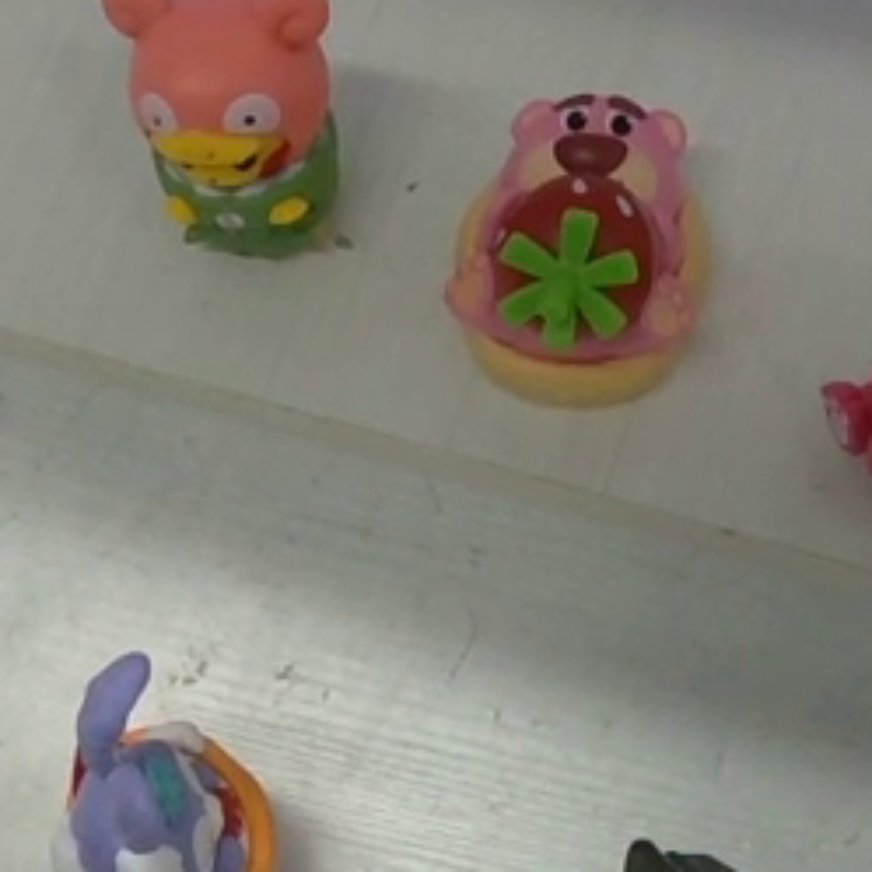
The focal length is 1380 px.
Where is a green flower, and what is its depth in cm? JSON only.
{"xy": [562, 299], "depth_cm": 24.4}
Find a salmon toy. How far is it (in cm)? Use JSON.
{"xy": [225, 61], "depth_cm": 26.3}
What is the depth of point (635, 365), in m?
0.279
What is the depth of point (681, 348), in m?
0.293
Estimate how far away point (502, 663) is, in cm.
34.9
